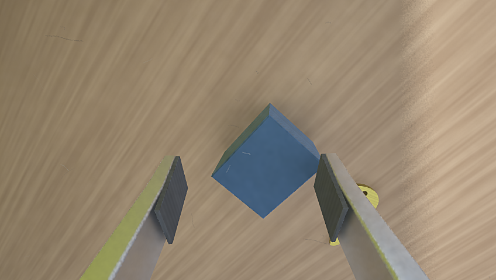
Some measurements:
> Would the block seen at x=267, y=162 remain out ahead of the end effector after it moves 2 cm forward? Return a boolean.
False
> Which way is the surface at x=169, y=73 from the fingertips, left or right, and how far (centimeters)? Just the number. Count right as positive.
-5.1
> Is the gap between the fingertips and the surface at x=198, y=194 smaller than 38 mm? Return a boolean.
False
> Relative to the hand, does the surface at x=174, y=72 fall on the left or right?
left
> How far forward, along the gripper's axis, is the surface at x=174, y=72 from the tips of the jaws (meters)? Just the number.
0.064
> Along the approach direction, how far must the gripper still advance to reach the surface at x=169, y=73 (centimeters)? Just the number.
6.5
